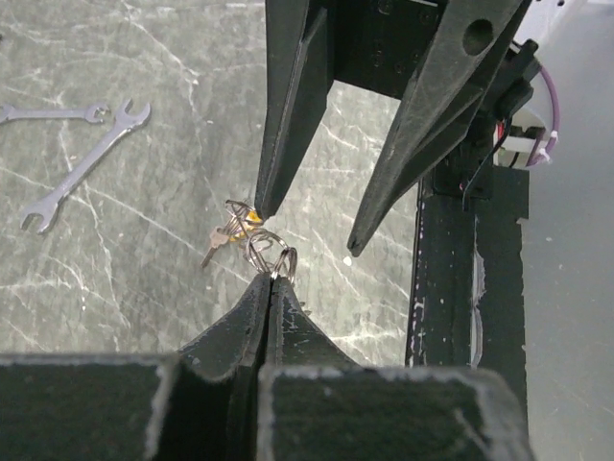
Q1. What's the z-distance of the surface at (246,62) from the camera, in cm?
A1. Approximately 59 centimetres.

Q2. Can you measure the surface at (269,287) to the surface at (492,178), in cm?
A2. Approximately 45 centimetres.

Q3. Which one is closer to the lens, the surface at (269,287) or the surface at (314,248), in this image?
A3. The surface at (269,287).

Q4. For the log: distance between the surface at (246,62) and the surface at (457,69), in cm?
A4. Approximately 52 centimetres.

